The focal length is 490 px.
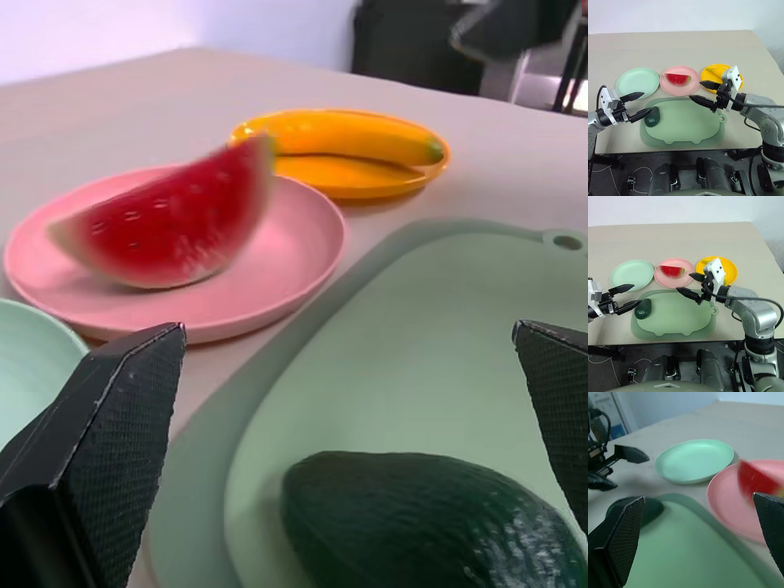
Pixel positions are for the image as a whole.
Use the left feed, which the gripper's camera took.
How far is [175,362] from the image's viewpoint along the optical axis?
0.097 m

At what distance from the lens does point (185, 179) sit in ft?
0.847

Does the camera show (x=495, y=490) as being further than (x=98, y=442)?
Yes

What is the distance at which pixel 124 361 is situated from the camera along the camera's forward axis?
75 mm

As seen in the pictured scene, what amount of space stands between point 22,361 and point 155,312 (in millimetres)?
65

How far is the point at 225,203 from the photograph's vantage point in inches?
10.59

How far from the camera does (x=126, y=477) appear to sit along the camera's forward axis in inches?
2.81

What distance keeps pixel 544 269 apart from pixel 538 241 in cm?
3.6

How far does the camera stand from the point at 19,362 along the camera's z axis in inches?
8.52

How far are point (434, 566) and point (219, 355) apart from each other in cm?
15.5

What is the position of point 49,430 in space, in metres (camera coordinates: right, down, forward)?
(-0.031, 0.018, 0.062)

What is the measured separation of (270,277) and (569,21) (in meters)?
0.199

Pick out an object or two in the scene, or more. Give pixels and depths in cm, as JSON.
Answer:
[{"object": "avocado", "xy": [430, 521], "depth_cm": 10.4}]

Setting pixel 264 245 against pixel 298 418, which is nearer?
pixel 298 418

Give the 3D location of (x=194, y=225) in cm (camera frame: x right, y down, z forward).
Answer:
(-5.4, -3.7, 26.3)

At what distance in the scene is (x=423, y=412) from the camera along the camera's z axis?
0.679 feet

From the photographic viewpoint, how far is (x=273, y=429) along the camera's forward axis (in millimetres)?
195

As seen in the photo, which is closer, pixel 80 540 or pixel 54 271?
pixel 80 540
